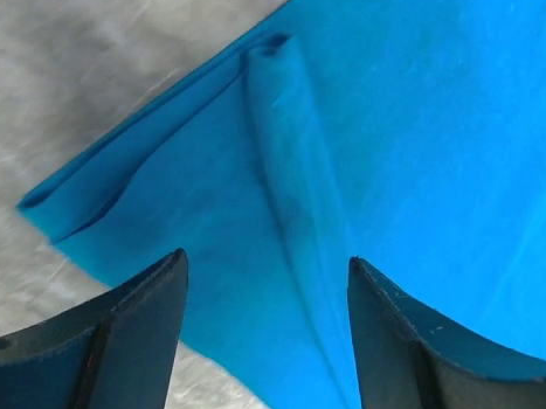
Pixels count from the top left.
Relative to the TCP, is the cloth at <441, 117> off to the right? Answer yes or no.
Yes
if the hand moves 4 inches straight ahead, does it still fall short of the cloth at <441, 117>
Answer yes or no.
No
